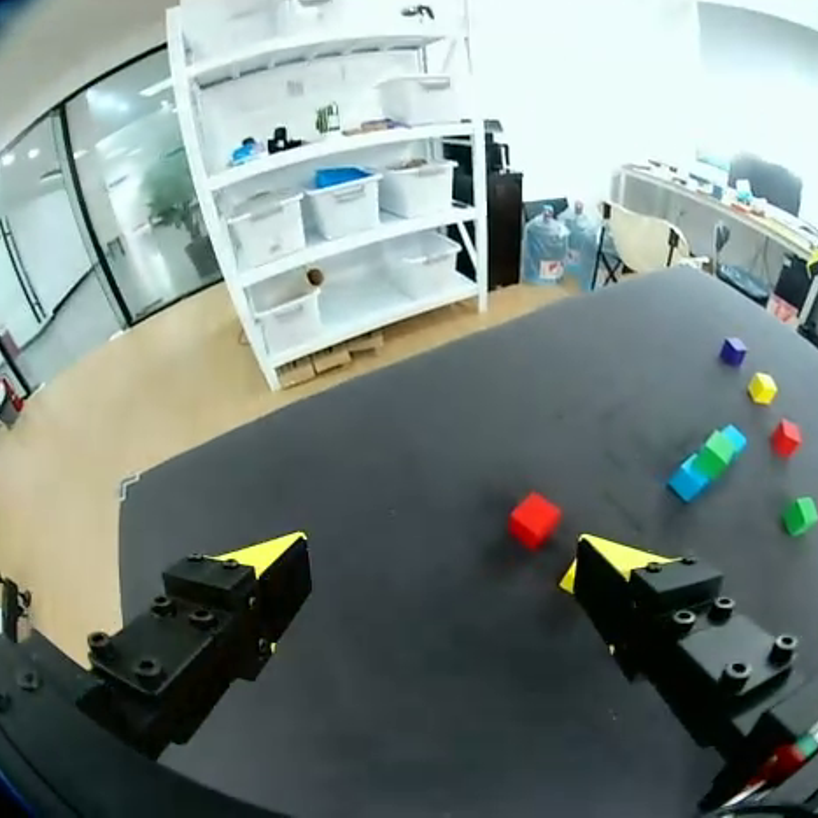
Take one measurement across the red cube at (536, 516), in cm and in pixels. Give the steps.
True span: about 3.8 cm
Edges: (518, 538), (549, 502)
Span in pixels = sqrt((549 - 518)^2 + (538 - 502)^2) = 48 px
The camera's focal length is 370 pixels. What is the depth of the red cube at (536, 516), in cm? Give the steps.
Depth = focal length * true span / span in pixels = 370 * 3.8 / 48 = 29.3 cm
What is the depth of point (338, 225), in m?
1.248
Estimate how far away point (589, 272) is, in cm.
189.0
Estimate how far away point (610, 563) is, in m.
0.081
